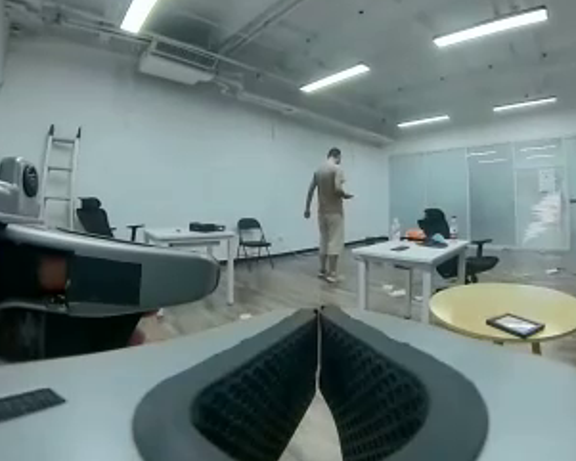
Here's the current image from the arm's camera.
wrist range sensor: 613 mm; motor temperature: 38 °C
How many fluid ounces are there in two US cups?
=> 16 fluid ounces
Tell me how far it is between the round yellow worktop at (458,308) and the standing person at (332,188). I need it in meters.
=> roughly 2.90 m
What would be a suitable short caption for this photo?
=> Robot gripper's view of an office
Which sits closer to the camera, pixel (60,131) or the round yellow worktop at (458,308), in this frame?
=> the round yellow worktop at (458,308)
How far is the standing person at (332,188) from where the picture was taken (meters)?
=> roughly 3.78 m
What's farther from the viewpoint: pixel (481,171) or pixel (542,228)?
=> pixel (481,171)
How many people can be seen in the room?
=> Just one
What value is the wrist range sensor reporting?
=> 613 mm
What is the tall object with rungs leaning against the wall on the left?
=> It is a ladder.
